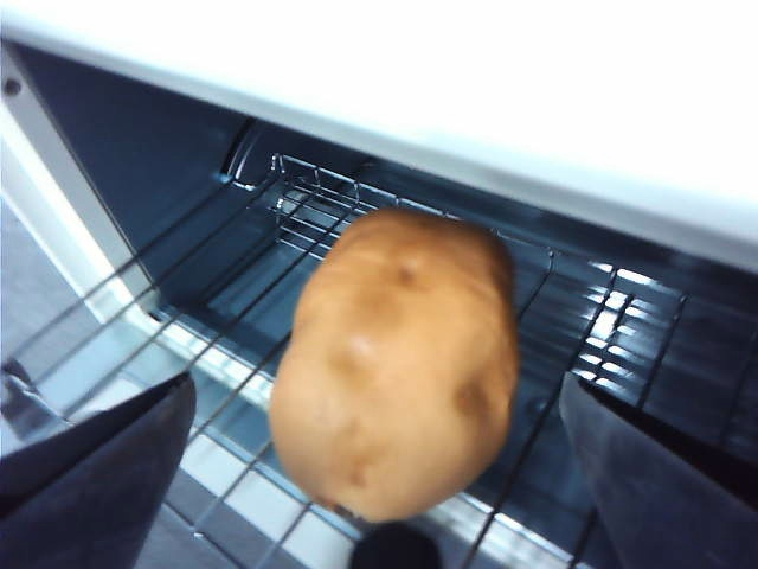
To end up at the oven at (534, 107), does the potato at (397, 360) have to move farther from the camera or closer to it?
closer
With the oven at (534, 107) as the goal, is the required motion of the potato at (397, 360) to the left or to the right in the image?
right
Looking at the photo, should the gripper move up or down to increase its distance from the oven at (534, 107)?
down
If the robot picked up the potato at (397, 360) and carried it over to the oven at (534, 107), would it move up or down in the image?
up
